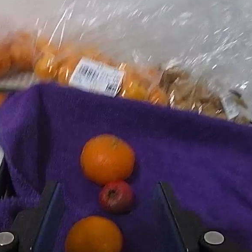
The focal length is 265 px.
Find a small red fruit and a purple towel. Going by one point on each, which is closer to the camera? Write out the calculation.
Small red fruit: at (116, 197), depth ~ 17.6 cm
Purple towel: at (199, 166), depth ~ 25.2 cm
Comparison: 17.6 < 25.2
Answer: small red fruit
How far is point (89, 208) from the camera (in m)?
0.183
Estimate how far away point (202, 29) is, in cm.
34.0
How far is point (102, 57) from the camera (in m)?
0.324
